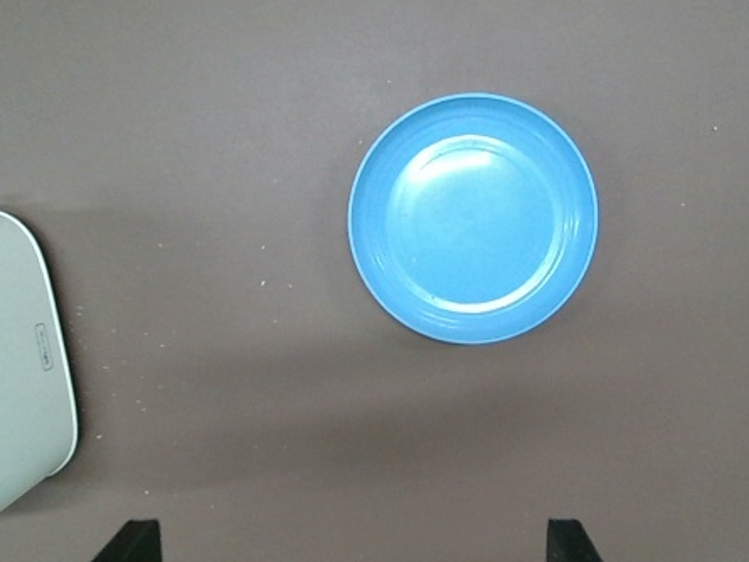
- From the camera's view, does the blue plate at pixel (472, 212) sit left or right of the gripper?
- right
- Would the fingertips undershoot the level of the blue plate at pixel (472, 212) were the gripper moved 900 mm forward along its axis? Answer yes or no.
- no
